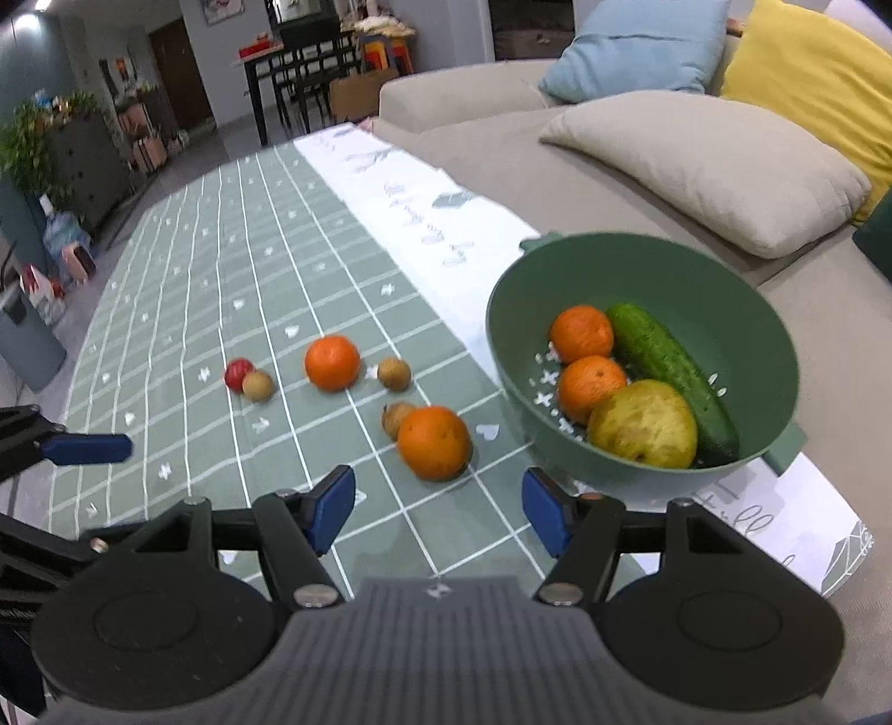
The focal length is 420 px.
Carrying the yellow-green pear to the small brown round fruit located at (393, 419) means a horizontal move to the left in the frame.
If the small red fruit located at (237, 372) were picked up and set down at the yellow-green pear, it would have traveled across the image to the right.
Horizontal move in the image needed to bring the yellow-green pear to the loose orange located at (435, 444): left.
